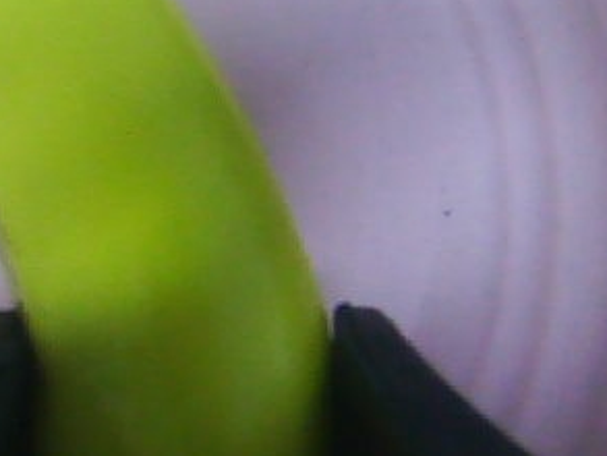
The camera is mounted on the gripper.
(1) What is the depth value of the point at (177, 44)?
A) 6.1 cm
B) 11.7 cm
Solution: B)
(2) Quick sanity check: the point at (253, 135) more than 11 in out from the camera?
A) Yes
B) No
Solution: B)
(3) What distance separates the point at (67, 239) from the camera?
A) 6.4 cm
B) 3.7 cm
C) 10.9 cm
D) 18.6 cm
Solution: C)
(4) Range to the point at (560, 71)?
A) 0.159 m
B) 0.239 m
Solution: A)
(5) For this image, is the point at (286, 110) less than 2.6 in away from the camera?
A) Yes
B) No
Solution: B)
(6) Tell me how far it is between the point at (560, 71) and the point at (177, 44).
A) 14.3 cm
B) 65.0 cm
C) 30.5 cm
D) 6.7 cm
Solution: D)
